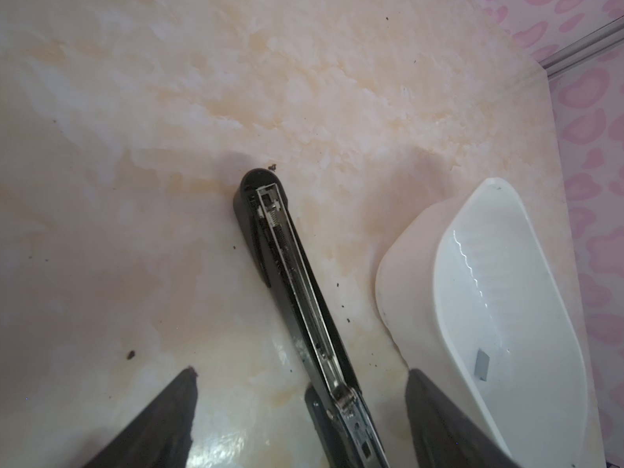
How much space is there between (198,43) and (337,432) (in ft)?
0.81

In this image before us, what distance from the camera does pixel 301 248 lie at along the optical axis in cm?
15.8

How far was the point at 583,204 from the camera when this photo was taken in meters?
0.56

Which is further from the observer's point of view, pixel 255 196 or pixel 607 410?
pixel 607 410

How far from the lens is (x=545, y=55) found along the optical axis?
57.7cm

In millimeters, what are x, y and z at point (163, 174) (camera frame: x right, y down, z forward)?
(-86, -32, 148)

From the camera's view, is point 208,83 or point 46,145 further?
point 208,83

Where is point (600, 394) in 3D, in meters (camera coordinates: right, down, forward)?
(0.533, 0.279, 0.519)

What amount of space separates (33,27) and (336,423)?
0.840 ft

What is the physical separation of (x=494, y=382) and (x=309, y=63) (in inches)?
13.87

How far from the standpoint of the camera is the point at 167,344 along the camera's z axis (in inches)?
5.44

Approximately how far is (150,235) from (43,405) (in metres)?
0.08

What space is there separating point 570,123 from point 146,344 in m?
0.81

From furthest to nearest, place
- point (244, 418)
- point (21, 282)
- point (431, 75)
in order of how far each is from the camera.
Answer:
point (431, 75) → point (244, 418) → point (21, 282)

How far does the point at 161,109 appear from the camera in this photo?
0.497ft

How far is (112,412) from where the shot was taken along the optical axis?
122 millimetres

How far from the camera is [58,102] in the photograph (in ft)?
0.41

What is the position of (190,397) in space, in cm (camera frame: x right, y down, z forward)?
(-4.1, 5.2, 8.7)

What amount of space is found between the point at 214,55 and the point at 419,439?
8.65 inches

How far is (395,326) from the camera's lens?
0.20m

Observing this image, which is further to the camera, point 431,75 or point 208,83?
point 431,75

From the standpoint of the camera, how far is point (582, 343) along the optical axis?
0.47 meters

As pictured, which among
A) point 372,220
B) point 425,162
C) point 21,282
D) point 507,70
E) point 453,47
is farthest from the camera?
point 507,70
